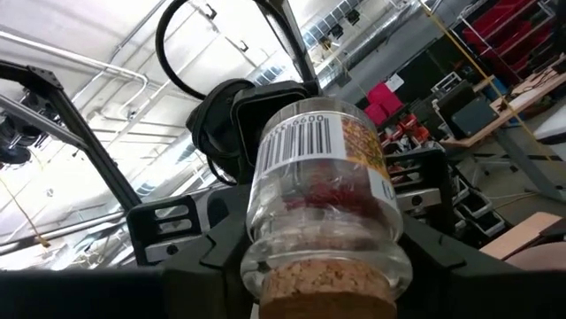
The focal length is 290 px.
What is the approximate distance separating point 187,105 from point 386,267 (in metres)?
4.195

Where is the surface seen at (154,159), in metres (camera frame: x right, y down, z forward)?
(-1.964, -0.027, 4.303)

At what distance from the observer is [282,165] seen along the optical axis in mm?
77

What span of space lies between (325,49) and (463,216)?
3.331 meters

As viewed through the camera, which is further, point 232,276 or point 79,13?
point 79,13

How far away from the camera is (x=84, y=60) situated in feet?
7.471

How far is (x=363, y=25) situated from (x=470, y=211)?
3.439m

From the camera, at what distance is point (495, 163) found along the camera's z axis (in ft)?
10.149

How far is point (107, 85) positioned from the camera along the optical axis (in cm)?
277.5

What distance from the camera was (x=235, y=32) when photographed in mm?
3337

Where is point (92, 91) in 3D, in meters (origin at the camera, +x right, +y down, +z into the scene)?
(-1.824, -0.664, 2.693)

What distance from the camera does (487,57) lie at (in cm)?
407.8

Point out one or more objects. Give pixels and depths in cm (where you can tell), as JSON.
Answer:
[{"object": "clear glass jar", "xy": [323, 177]}, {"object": "cork stopper", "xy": [323, 288], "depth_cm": 5.4}]

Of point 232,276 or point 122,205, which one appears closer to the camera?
point 232,276

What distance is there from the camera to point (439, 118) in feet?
7.344

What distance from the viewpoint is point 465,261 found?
0.060m

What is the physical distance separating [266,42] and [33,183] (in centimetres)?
308.2

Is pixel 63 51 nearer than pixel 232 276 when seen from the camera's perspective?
No
